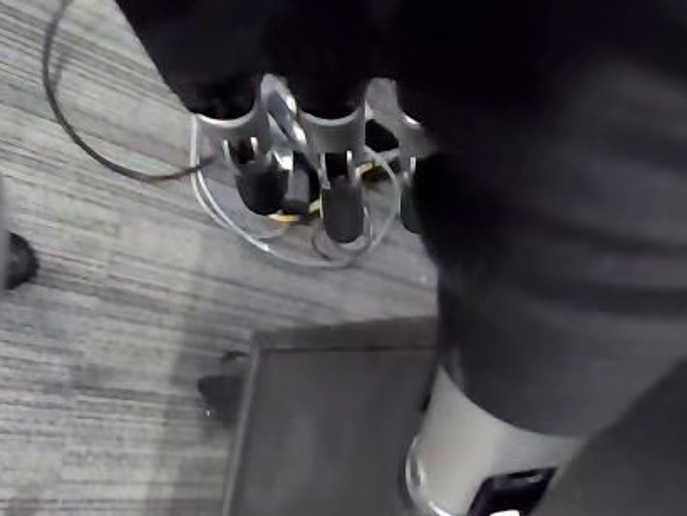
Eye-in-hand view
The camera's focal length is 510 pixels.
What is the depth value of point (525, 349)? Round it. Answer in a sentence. Along the camera's viewing axis, point (525, 349) is 6 centimetres out.
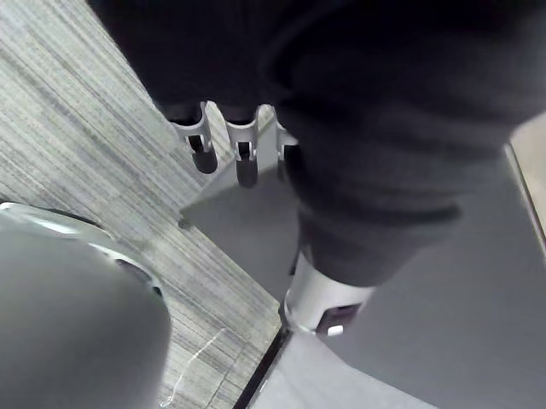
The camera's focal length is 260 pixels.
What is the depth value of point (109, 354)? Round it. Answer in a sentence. Along the camera's viewing axis, point (109, 354) is 13 centimetres out.
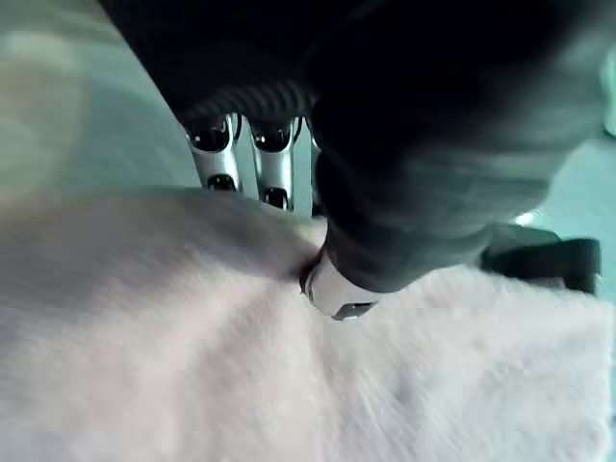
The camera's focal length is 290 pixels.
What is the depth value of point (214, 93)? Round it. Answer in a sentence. Along the camera's viewing axis, point (214, 93) is 8 centimetres out.
